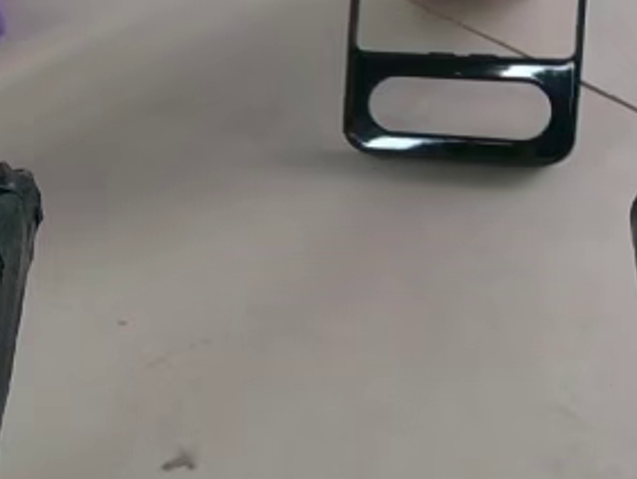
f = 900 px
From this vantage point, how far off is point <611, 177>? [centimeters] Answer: Close to 29.1 cm.
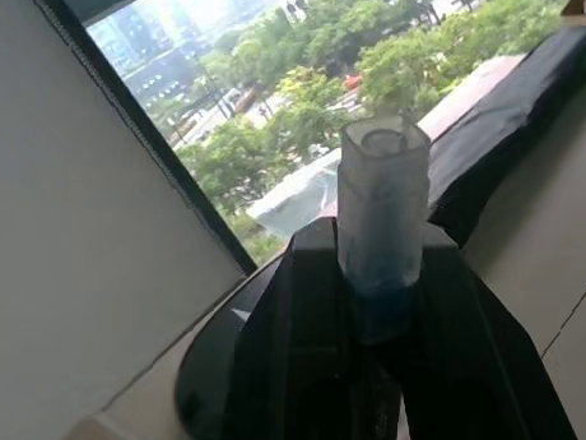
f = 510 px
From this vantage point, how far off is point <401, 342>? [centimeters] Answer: Close to 7.3 cm.
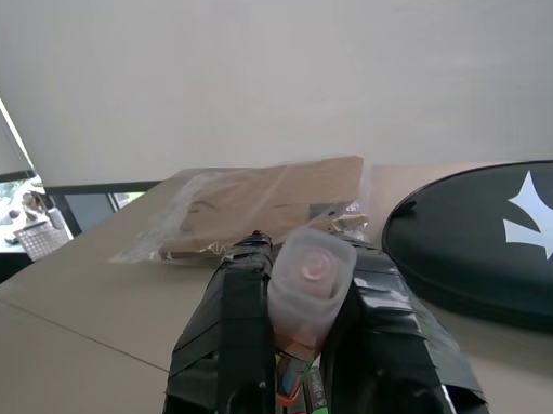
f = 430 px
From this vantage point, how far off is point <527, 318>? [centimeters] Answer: Close to 26.1 cm.
